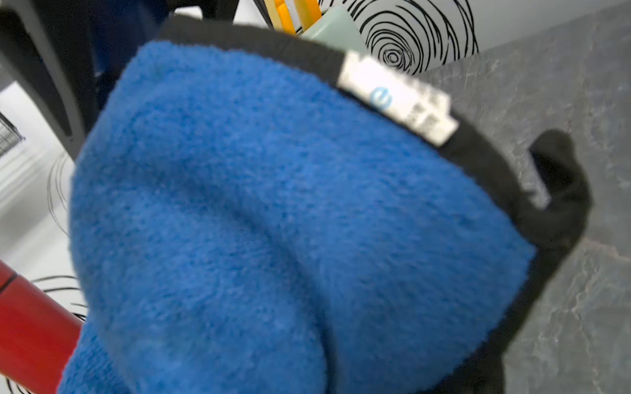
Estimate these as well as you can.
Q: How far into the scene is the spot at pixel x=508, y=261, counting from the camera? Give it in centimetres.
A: Approximately 6.6 centimetres
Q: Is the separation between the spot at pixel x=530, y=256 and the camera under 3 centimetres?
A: No
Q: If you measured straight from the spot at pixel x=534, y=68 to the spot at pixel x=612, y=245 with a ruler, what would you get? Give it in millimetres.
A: Approximately 254 millimetres
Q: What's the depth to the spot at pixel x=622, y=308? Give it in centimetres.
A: Approximately 19.3 centimetres
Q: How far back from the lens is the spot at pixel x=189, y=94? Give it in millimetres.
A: Approximately 62 millimetres
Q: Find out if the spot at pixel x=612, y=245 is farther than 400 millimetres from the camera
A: No
